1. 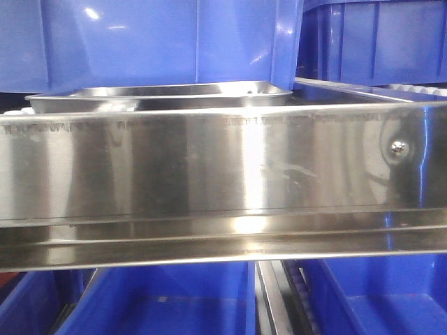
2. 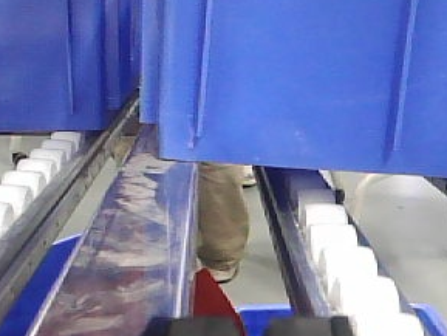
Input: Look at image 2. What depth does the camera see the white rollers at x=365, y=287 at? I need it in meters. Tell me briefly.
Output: Maybe 0.308 meters.
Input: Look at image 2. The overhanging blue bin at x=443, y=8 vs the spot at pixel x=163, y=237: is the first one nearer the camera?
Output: no
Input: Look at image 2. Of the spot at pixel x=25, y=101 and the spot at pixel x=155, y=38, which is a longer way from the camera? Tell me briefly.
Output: Farther: the spot at pixel x=25, y=101
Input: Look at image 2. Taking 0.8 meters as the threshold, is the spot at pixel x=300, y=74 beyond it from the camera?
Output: no
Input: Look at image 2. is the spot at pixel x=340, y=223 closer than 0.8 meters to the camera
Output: yes
